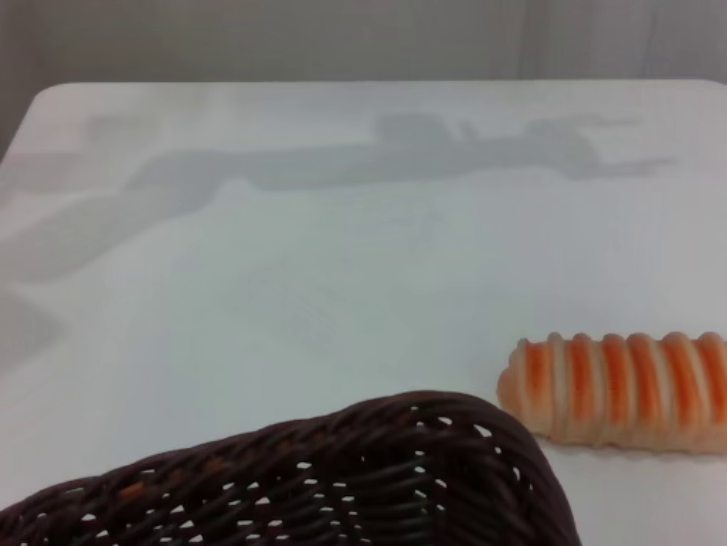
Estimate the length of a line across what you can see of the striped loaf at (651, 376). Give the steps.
Physical span ≈ 5.6 cm
Edges: (651, 338), (651, 448)
Span in pixels = 448 − 338 = 110 px
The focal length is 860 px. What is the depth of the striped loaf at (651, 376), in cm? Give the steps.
Distance from the camera = focal length × physical span ÷ span in pixels = 860 × 5.6 ÷ 110 = 43.8 cm
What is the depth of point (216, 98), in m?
0.722
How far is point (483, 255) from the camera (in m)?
0.556
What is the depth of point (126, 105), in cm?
70.5
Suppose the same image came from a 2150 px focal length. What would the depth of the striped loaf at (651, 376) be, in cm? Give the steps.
Distance from the camera = focal length × physical span ÷ span in pixels = 2150 × 5.6 ÷ 110 = 109.5 cm
